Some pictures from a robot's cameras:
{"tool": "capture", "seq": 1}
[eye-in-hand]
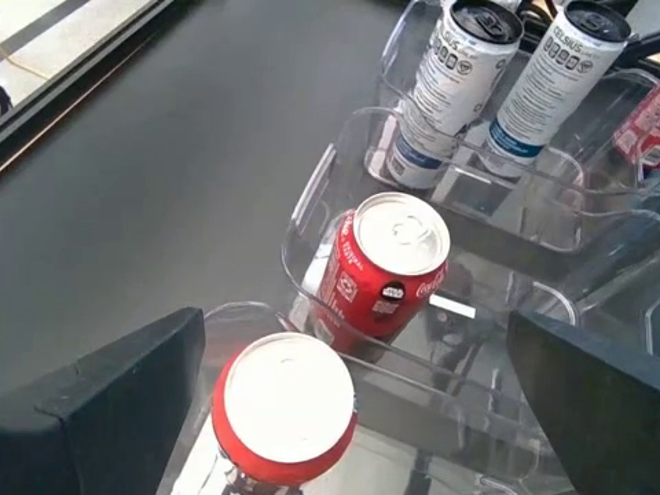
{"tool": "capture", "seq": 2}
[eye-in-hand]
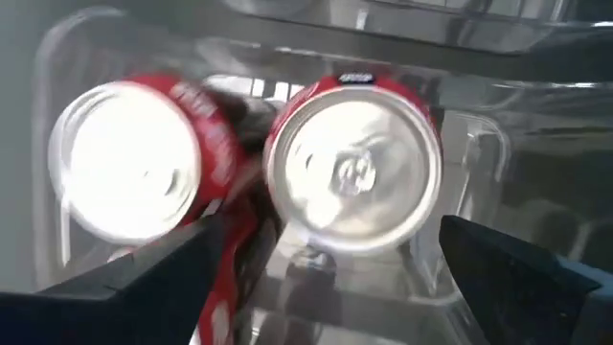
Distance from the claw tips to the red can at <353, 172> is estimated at 3 centimeters.
